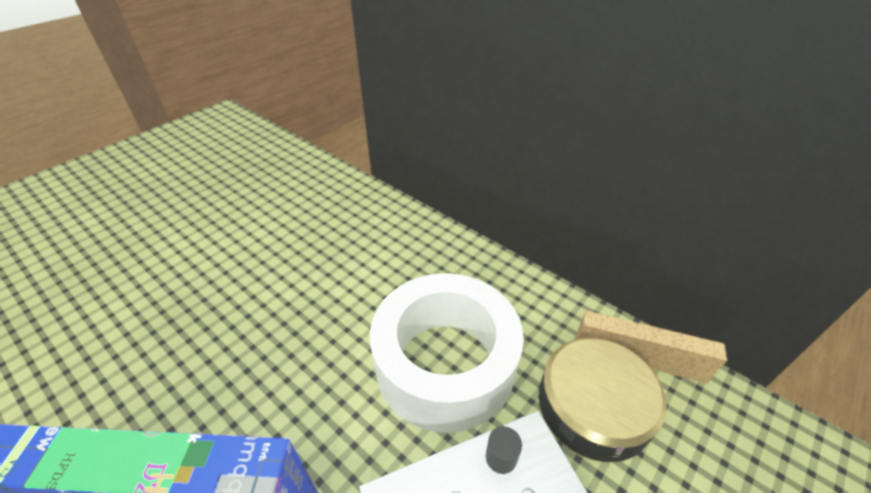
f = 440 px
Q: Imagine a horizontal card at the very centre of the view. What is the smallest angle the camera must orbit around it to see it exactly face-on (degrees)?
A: 46°
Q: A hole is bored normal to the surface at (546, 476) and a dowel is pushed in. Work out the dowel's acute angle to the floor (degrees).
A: 90°
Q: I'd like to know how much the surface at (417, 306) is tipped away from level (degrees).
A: 89°
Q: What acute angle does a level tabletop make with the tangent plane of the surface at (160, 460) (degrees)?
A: 0°
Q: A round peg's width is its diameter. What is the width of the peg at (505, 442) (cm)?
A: 2.1 cm
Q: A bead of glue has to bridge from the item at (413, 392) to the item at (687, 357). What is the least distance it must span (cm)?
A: 5.4 cm
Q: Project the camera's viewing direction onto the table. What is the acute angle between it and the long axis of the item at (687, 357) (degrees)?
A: 72°
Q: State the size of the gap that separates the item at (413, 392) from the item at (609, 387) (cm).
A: 2.0 cm
